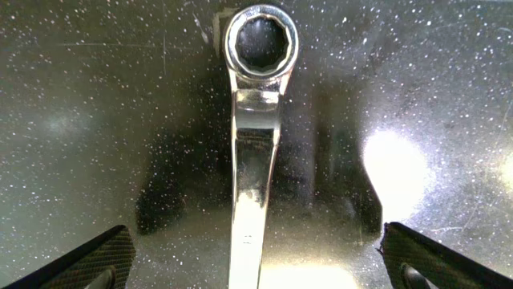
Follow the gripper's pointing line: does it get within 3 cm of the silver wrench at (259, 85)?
Nope
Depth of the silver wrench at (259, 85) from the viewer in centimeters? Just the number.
8.5
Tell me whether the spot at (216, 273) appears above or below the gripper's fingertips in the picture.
Below
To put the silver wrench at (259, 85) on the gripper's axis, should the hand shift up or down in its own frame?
up
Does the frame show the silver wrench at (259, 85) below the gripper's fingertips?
Nope
